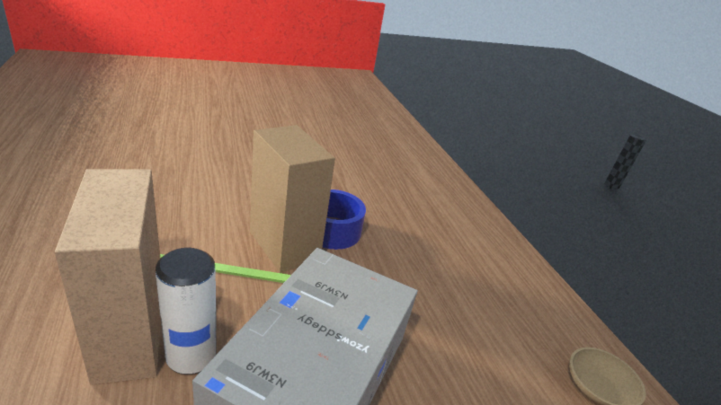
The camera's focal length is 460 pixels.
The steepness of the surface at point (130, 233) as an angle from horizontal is 0°.
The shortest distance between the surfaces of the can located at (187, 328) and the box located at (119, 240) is 0.8 cm.
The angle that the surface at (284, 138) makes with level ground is 0°.
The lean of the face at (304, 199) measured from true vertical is 0°.
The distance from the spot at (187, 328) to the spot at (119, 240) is 11.1 cm.
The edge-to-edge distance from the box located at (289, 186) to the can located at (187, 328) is 14.2 cm.
